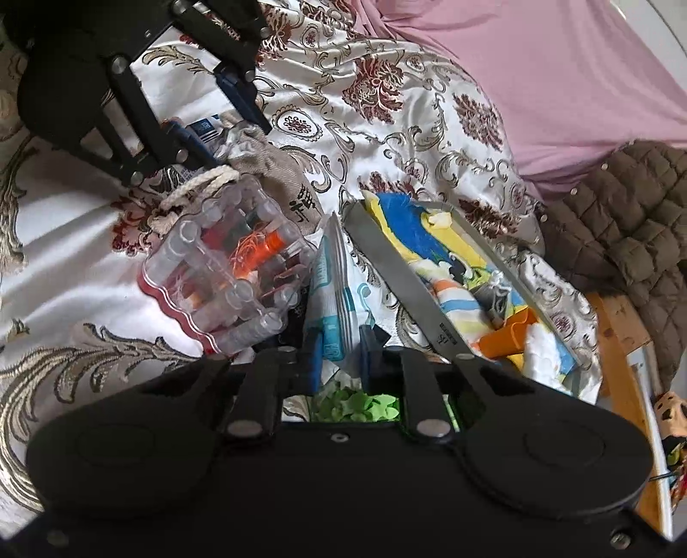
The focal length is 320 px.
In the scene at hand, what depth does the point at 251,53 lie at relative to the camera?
0.148 m

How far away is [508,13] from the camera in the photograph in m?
0.710

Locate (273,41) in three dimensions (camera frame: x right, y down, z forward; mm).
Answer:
(-97, -317, 366)

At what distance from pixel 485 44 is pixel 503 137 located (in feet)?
1.543

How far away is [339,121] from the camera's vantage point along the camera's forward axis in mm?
451

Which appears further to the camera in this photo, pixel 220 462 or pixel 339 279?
pixel 339 279

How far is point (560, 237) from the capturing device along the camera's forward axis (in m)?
0.690

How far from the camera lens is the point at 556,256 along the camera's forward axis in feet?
2.246

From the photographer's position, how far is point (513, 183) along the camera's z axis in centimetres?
60.5

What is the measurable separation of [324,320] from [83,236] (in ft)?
0.470

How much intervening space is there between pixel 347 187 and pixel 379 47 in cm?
37.3

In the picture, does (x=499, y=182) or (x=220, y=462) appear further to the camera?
(x=499, y=182)

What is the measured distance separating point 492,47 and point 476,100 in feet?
1.384

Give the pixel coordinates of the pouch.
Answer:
[275, 172]

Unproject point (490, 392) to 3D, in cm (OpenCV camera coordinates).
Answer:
(3.6, 3.1, 6.8)

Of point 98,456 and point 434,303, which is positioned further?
point 434,303

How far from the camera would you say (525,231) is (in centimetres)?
58.9

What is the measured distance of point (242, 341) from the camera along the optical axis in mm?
148
